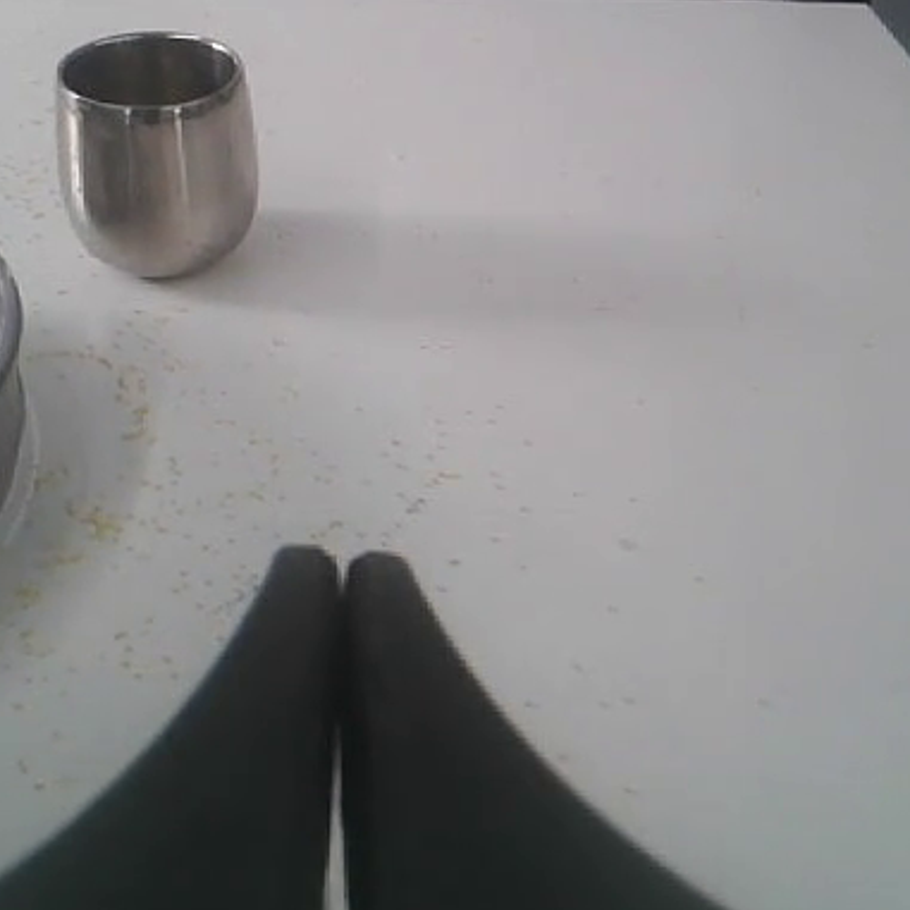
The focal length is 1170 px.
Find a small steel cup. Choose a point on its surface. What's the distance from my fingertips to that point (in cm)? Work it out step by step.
Where the fingertips would meet: pixel (335, 634), depth ≈ 12.0 cm
Small steel cup: pixel (156, 115), depth ≈ 40.1 cm
Forward = object depth - fingertip depth = 40.1 - 12.0 = 28.1 cm
Right of the fingertips ≈ -6.2 cm
Down from the fingertips ≈ -10.2 cm
Straight-line distance = √(forward² + right² + down²) = √(28.1² + (-6.2)² + (-10.2)²) = 30.5 cm
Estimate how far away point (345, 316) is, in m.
0.430
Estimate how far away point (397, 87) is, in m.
0.589
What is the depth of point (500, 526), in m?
0.346
